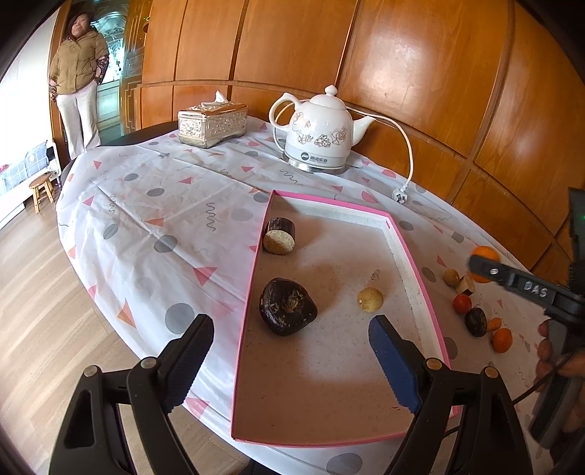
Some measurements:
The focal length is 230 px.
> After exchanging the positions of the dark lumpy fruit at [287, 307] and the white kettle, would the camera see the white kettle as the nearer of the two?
yes
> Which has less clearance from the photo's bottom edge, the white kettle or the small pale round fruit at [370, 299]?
the small pale round fruit
